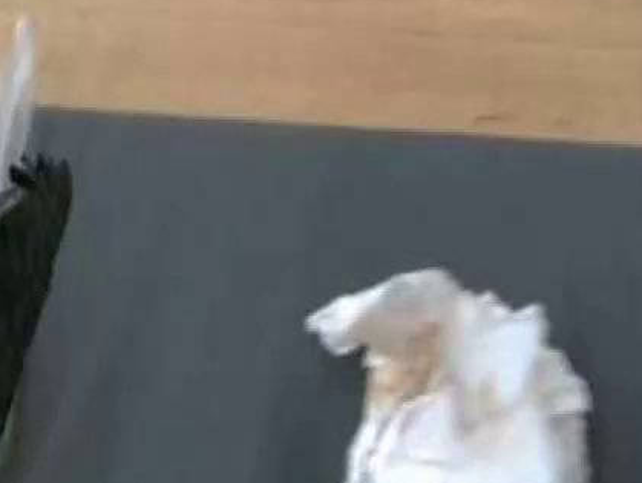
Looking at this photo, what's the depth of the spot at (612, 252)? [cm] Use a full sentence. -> Seen from the camera, the spot at (612, 252) lies at a depth of 19.3 cm.
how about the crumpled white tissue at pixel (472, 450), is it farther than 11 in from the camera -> no
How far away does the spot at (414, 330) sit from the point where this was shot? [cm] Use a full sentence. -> Looking through the camera, the spot at (414, 330) is about 15.3 cm away.
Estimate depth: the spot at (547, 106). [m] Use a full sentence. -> Measured from the camera, the spot at (547, 106) is 0.229 m away.
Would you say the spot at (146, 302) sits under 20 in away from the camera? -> yes
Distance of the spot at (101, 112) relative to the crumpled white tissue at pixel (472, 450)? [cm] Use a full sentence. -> As the crow flies, the crumpled white tissue at pixel (472, 450) to the spot at (101, 112) is 15.6 cm.
